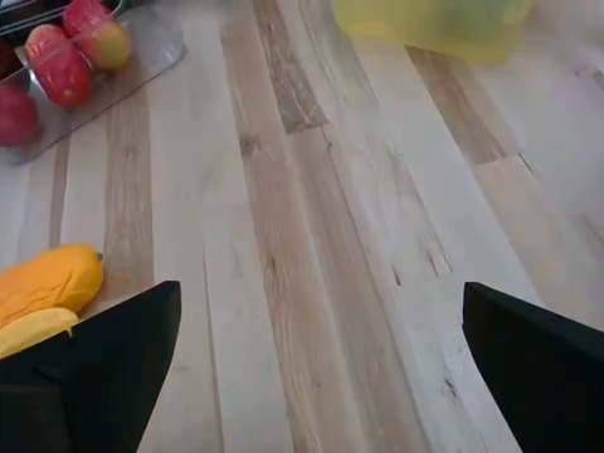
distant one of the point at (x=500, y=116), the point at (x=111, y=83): point at (x=111, y=83)
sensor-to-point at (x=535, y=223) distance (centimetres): 29.3
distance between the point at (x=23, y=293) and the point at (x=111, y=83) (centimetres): 25.8
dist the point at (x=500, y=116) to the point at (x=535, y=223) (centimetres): 10.1
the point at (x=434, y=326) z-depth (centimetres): 27.1
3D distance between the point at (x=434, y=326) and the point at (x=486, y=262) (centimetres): 5.9
